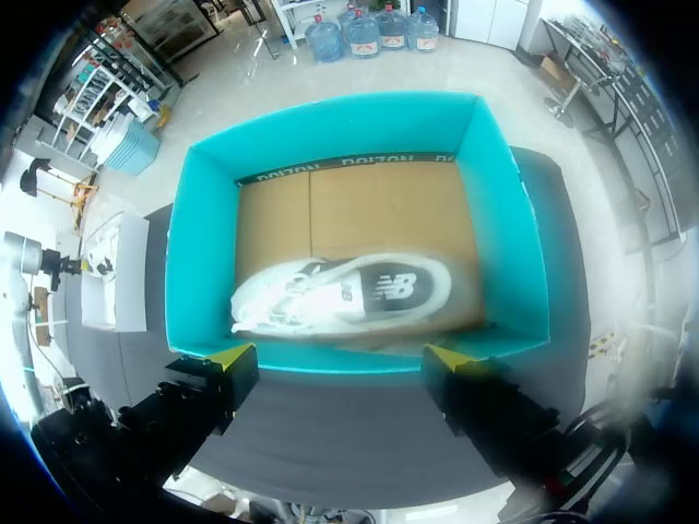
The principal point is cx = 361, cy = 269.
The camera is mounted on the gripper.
Give the 3D coordinates of the teal shoebox relative to the camera origin, in inches, with the axis convention x forward, y left, z up. Answer: 9.7, -5.9, 7.5
where is the shoe relative to the camera? answer as x, y, z in inches, using x forward, y left, z up. Answer: 9.6, 1.4, -1.4
